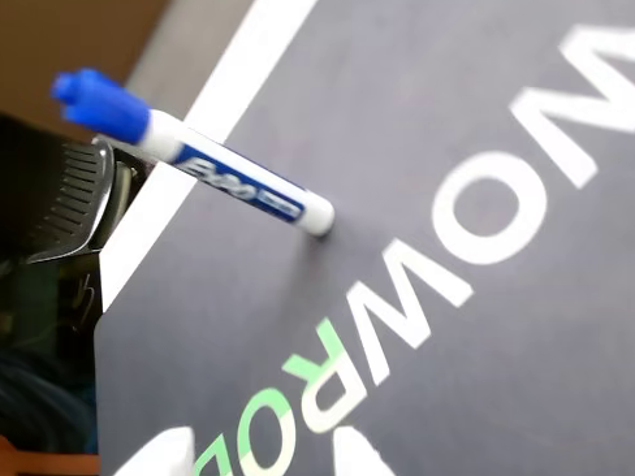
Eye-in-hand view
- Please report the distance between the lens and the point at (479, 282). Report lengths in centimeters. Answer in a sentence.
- Along the camera's viewing axis, the point at (479, 282) is 15.5 cm out.
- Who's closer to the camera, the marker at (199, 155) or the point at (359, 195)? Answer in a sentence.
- Of the marker at (199, 155) and the point at (359, 195), the one in front from the camera's view is the marker at (199, 155).
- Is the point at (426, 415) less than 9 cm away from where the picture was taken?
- No
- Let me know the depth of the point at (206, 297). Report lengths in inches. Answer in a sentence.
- Seen from the camera, the point at (206, 297) lies at a depth of 10.8 in.
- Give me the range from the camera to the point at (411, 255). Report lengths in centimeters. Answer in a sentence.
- The z-distance from the camera to the point at (411, 255) is 17.8 cm.
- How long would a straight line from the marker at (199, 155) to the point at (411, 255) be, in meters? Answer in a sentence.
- Measured point to point, the marker at (199, 155) and the point at (411, 255) are 0.090 m apart.
